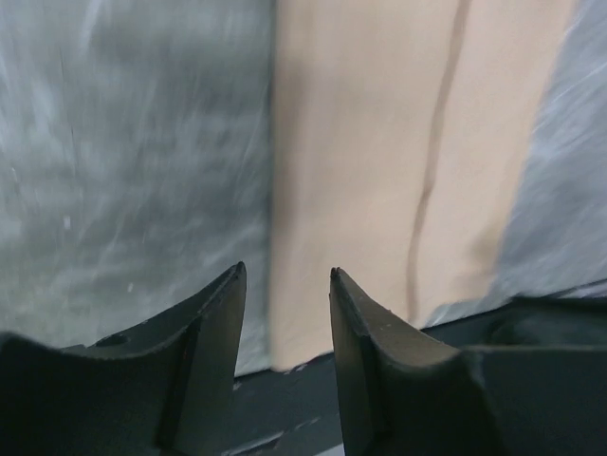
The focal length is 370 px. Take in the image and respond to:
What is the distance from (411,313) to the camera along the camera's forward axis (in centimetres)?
32.6

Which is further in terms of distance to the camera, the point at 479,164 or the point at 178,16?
the point at 479,164

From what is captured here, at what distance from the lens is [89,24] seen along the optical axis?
0.434ft

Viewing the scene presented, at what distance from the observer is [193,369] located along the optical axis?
8.3cm

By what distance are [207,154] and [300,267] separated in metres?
0.096

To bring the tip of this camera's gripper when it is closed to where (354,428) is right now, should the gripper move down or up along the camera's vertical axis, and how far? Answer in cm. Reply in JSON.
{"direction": "down", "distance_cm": 2.7}

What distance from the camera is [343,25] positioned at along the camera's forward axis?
0.587 ft

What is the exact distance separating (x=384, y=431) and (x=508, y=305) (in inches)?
16.81

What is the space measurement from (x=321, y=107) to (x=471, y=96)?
0.387 ft

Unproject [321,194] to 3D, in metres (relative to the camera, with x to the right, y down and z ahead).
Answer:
(0.011, -0.021, 0.218)

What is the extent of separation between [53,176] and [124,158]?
0.028 metres

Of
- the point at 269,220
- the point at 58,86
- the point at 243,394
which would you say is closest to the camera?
the point at 58,86

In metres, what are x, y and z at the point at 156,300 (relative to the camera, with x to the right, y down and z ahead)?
(-0.077, 0.037, 0.196)

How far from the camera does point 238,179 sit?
18.9cm

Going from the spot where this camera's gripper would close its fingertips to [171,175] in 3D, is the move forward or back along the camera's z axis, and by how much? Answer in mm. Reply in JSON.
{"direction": "forward", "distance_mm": 21}

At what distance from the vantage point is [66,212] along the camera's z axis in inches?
6.14

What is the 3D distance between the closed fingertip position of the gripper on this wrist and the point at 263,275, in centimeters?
7.7

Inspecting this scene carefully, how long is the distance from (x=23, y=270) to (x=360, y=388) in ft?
0.513

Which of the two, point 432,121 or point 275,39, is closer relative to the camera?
point 275,39

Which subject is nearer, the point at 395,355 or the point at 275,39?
the point at 395,355

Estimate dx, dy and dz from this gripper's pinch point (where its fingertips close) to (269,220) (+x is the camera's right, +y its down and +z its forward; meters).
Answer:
(-0.012, -0.023, 0.060)

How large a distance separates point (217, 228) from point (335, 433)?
253 mm

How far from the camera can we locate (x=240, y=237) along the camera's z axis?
20.5cm

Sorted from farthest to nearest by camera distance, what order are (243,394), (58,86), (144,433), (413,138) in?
(243,394)
(413,138)
(58,86)
(144,433)

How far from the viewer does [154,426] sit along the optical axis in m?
0.065

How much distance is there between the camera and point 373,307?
0.336 ft

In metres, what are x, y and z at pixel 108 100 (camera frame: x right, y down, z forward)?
(-0.077, -0.051, 0.146)
